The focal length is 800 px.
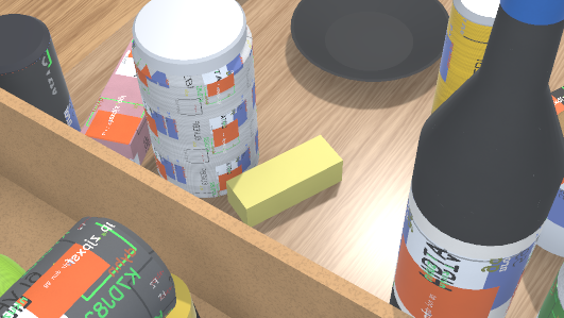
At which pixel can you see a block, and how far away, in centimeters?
(285,181), 61.8 centimeters

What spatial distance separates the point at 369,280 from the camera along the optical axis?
1.943 ft

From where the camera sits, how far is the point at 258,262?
482mm

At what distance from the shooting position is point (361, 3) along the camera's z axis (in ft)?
2.550

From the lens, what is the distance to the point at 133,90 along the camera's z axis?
26.29 inches

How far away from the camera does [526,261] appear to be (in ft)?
1.530

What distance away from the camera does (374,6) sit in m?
0.776

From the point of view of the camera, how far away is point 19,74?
1.886ft

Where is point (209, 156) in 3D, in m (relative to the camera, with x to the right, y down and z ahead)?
(-0.054, -0.002, 0.596)

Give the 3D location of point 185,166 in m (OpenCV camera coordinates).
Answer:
(-0.074, 0.006, 0.606)

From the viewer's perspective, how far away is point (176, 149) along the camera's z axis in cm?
59.2

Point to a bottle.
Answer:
(488, 171)
